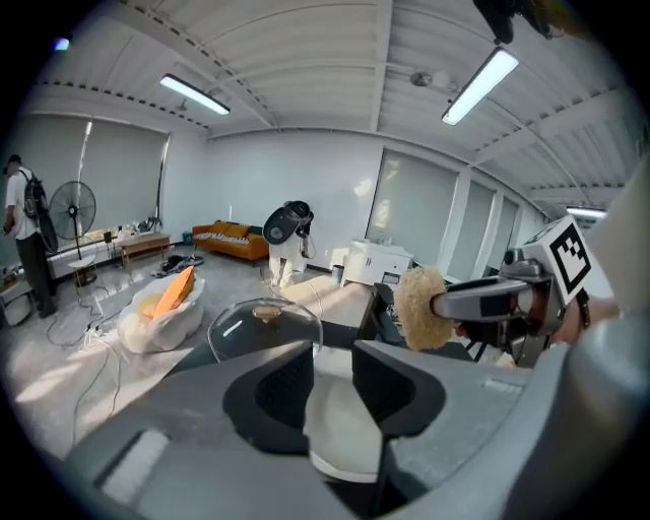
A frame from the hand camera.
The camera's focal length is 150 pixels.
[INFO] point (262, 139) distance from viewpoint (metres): 2.35
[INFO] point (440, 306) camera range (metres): 0.13
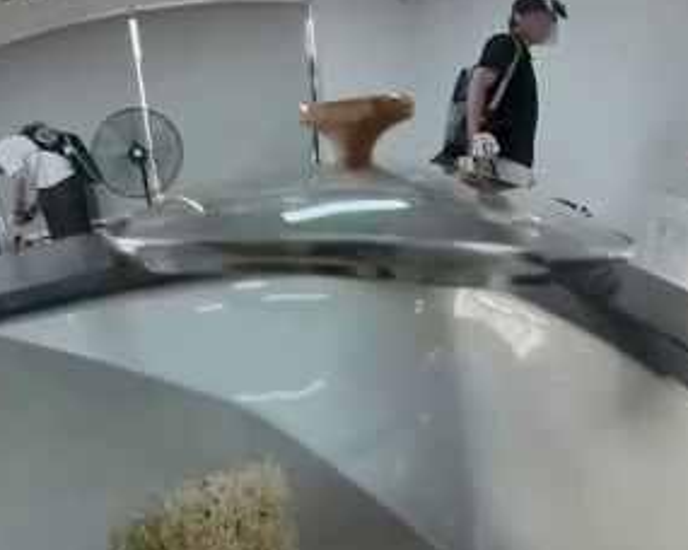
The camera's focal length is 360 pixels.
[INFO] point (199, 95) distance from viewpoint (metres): 3.29
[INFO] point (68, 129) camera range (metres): 2.87
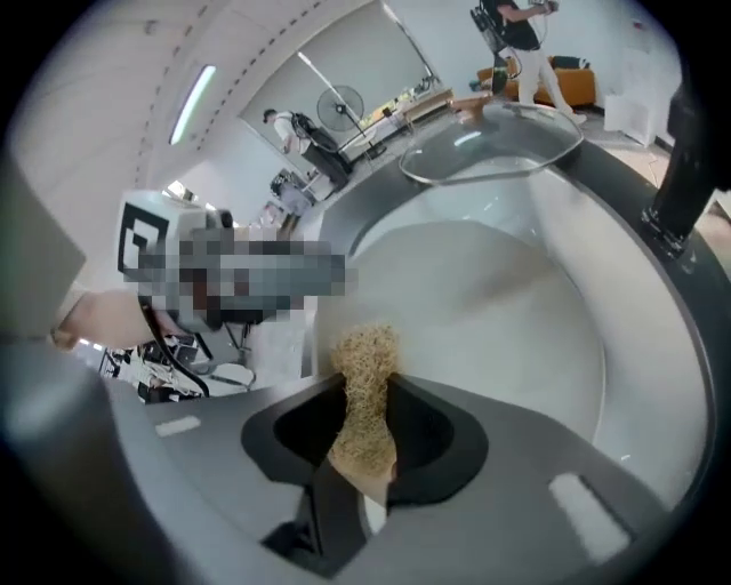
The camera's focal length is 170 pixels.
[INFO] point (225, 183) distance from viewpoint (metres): 2.97
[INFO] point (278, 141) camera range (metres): 2.62
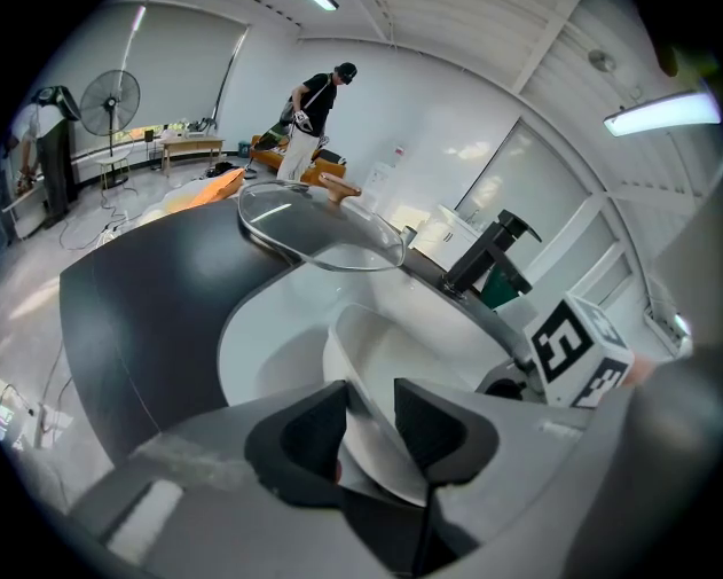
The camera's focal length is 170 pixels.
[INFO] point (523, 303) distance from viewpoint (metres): 0.76
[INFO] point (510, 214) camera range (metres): 0.21
